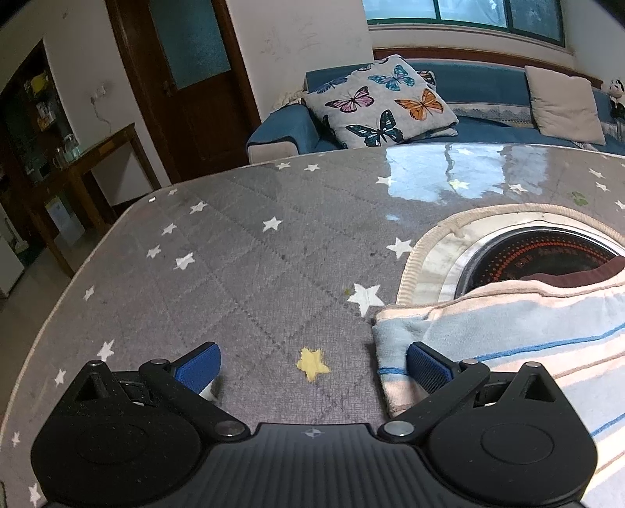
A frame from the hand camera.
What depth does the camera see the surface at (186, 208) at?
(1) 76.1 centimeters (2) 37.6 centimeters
2
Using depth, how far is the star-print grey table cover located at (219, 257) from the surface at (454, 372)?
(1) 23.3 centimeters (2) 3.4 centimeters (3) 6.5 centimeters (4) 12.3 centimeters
1
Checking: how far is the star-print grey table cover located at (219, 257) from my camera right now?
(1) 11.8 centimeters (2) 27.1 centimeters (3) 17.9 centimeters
2
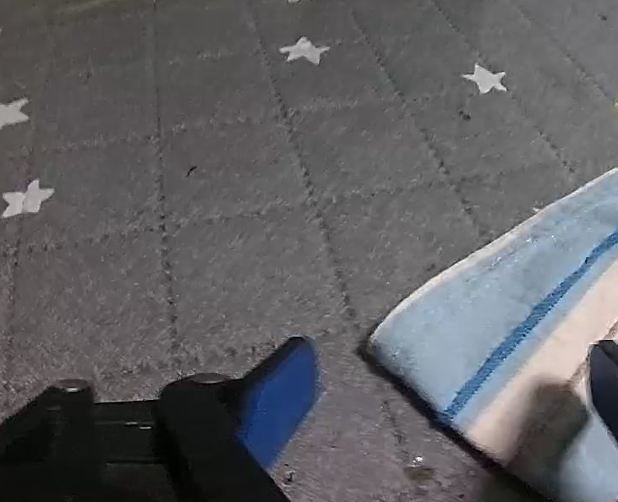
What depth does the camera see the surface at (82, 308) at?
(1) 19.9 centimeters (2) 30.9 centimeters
1
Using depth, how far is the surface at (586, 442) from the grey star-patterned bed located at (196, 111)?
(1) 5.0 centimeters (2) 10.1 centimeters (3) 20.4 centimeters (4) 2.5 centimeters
3
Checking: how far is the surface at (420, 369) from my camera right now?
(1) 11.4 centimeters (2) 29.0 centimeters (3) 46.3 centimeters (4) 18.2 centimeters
4
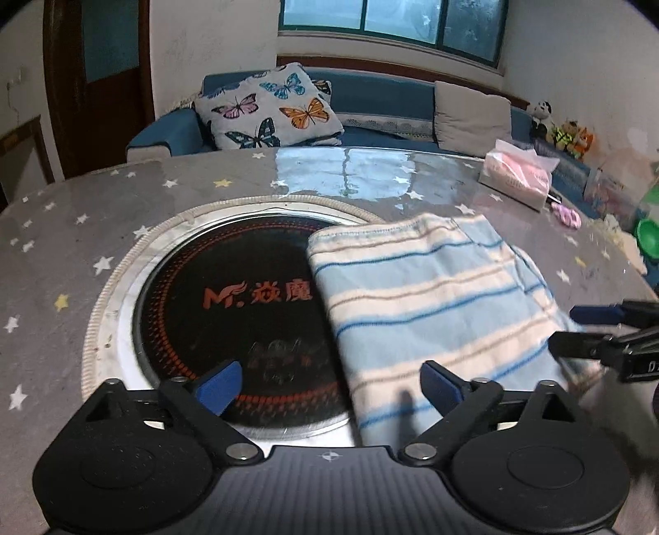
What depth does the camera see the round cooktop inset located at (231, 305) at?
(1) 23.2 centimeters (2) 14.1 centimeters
1
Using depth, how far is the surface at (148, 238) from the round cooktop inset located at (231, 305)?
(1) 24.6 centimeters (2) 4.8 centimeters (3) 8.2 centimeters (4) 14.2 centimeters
4
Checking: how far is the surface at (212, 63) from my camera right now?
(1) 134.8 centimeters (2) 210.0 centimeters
1
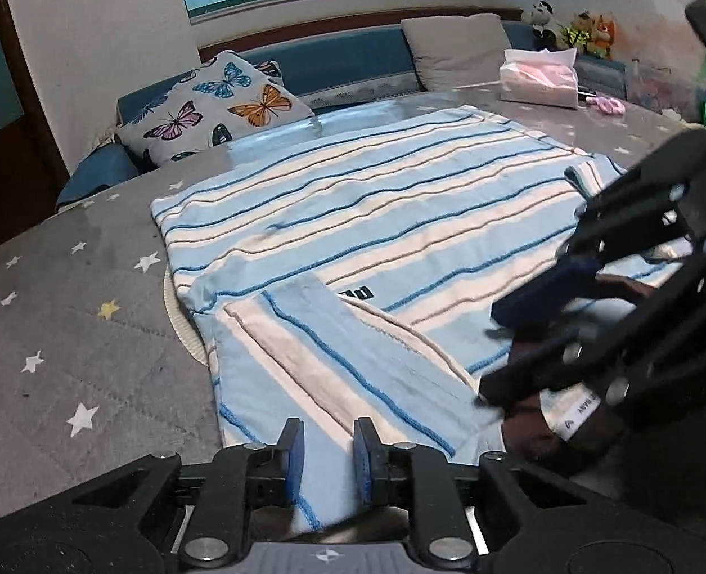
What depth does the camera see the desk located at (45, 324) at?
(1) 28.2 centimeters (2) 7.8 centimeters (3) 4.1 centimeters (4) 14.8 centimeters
1
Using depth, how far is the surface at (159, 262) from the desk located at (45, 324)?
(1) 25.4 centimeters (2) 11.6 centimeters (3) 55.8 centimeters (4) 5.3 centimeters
2
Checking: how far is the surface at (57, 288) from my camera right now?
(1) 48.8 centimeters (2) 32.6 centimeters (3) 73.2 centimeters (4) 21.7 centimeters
2
